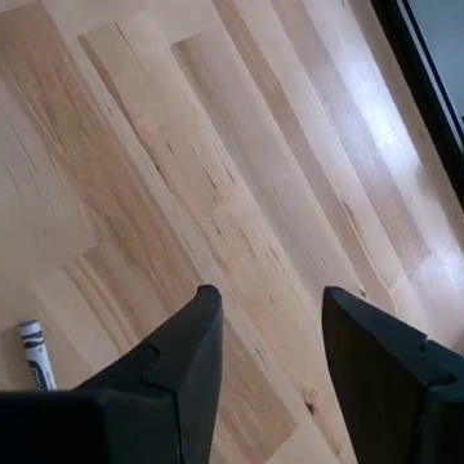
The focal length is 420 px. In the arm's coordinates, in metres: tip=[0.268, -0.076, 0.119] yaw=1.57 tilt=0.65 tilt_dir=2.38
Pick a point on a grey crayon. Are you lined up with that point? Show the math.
Grey crayon: at (34, 355)
Spot straight below the gripper: (145, 285)
Offset right in the picture ≈ -0.054 m
Offset up in the picture ≈ -0.032 m
Picture right, in the arm's axes = (cos(yaw), sin(yaw)) = (cos(1.57), sin(1.57)) = (0.001, 1.000)
Picture up, in the arm's axes = (-sin(yaw), cos(yaw)) = (-1.000, 0.001)
Move = offset right * picture right + offset up * picture up = -0.054 * (0.001, 1.000) + (-0.032) * (-1.000, 0.001) = (0.032, -0.054) m
Target = tip + move = (0.268, -0.076) + (0.032, -0.054) = (0.300, -0.130) m
Distance to move = sqrt(0.032^2 + (-0.054)^2) = 0.063 m
Lined up (within 0.02 m)? 0.063 >= 0.02, so no
